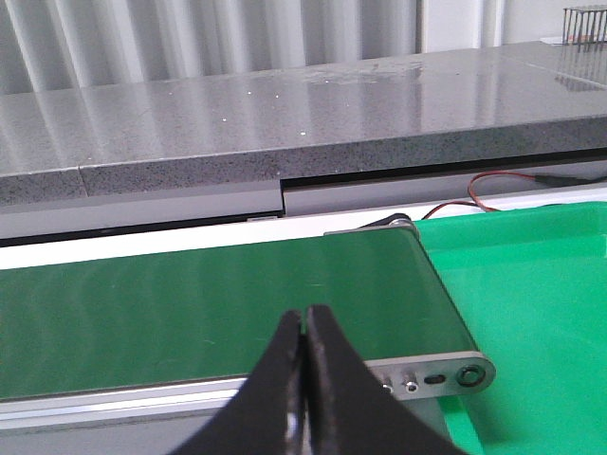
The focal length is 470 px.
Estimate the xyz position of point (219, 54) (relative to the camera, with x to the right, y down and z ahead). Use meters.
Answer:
(-0.178, -0.356, 1.031)

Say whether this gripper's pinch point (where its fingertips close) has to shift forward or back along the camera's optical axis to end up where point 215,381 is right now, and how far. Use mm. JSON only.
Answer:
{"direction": "forward", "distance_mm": 146}

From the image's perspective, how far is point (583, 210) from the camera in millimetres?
471

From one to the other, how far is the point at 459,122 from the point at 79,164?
0.450 m

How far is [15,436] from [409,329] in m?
0.238

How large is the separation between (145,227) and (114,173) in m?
0.086

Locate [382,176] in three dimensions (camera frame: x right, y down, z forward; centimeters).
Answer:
(10.6, -5.1, 60.0)

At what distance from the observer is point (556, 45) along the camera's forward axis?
1.003m

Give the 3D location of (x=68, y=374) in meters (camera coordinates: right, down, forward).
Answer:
(-0.137, 0.093, 0.278)

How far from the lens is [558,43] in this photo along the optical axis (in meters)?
1.023

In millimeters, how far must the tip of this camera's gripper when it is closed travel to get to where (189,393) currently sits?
174

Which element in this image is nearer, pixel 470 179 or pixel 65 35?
pixel 470 179

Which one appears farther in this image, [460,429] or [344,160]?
[344,160]

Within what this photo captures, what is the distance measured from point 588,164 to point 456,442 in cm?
46.5

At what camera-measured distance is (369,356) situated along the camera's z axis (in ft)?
0.868

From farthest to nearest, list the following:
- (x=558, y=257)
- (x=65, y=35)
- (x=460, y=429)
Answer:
(x=65, y=35) → (x=558, y=257) → (x=460, y=429)

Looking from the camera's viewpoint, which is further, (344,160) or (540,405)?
(344,160)

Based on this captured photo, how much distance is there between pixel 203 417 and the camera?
0.896 ft

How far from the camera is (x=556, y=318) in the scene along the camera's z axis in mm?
377

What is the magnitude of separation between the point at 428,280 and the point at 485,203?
0.286 meters

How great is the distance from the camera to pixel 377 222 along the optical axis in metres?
0.414

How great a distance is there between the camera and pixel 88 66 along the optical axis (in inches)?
40.17

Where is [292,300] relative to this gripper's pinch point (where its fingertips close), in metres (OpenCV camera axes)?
(-0.008, 0.026, 0.202)

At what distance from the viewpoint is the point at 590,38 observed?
39.11 inches

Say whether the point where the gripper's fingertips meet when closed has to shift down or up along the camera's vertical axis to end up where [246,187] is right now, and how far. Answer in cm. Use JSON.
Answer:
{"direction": "up", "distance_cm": 6.8}

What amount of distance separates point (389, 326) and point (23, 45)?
41.66 inches

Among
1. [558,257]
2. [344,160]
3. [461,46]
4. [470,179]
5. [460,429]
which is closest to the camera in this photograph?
[460,429]
